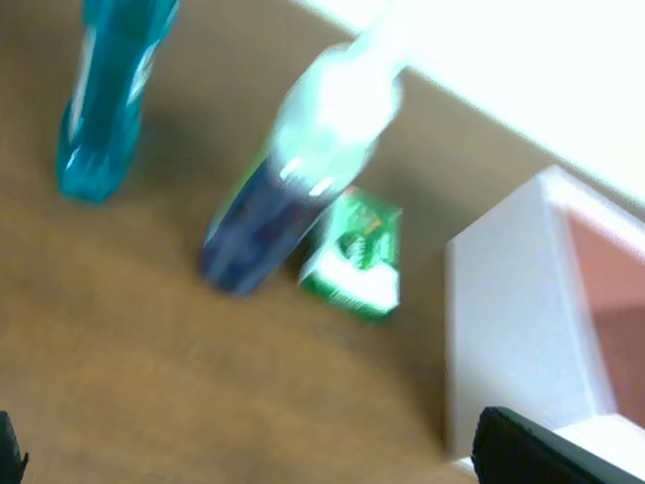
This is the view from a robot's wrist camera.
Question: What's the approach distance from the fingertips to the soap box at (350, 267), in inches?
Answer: Around 7.3 inches

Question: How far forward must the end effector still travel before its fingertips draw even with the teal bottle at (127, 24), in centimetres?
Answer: Around 13.4 centimetres

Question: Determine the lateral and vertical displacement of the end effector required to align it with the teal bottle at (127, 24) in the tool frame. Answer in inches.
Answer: 1.9 inches left, 3.0 inches up

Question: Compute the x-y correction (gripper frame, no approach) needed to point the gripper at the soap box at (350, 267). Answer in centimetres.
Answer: 5.8 centimetres right, 5.5 centimetres down

